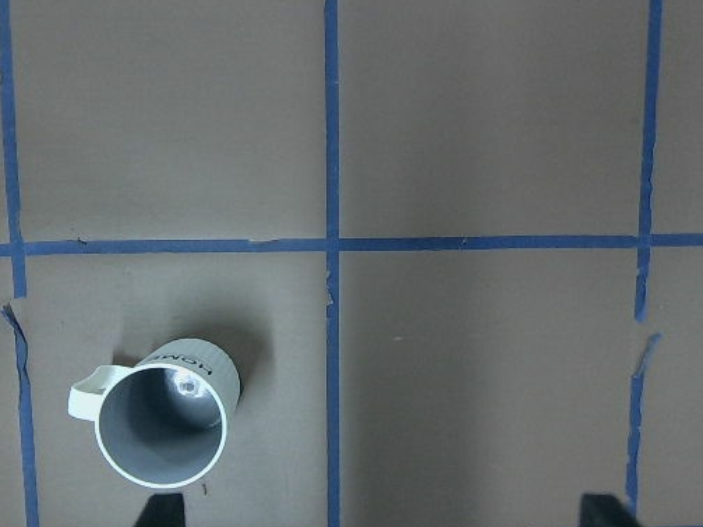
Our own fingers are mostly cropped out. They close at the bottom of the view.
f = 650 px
In this image, the depth of the cup located at column 165, row 423 is roughly 503 mm.
Relative to my fingers, the cup located at column 165, row 423 is on my left.
